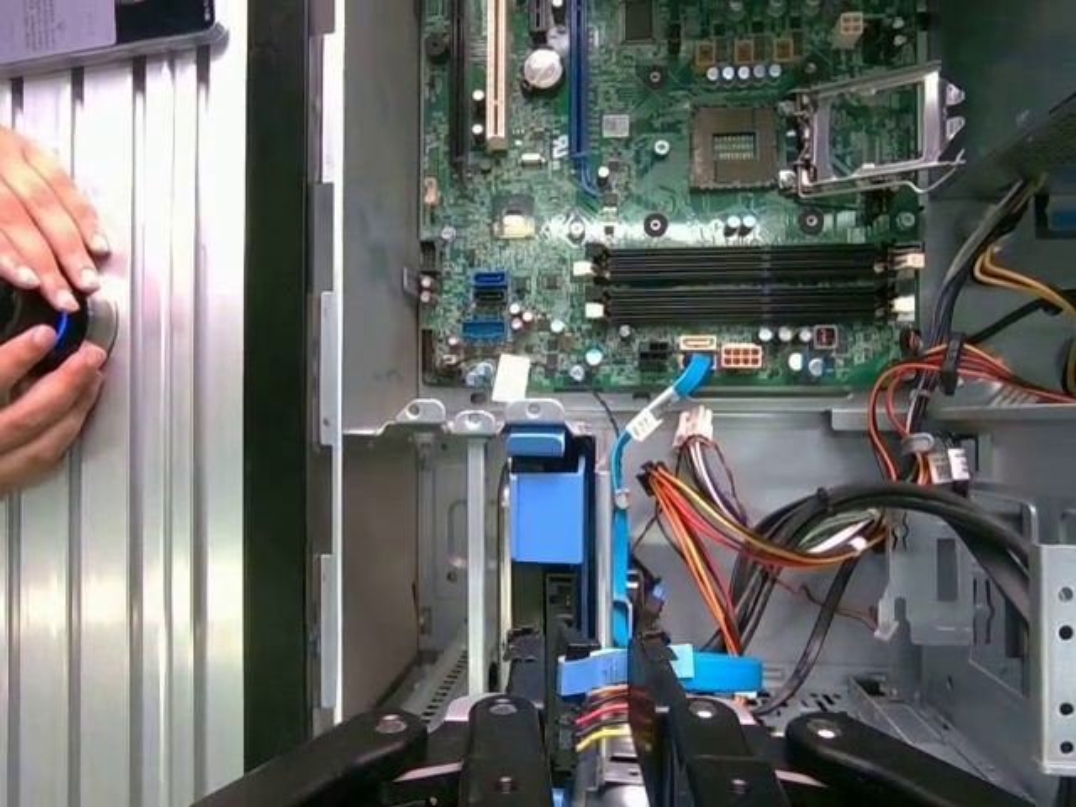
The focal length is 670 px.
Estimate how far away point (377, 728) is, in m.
0.104
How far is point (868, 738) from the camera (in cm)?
10.2
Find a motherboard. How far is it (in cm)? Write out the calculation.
Pixel: (622, 226)
Edges: (421, 195), (917, 195)
Span in pixels = 917 - 421 = 496 px
True span ≈ 24.6 cm
Depth = focal length * true span / span in pixels = 670 * 24.6 / 496 = 33.2 cm
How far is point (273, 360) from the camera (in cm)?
19.0
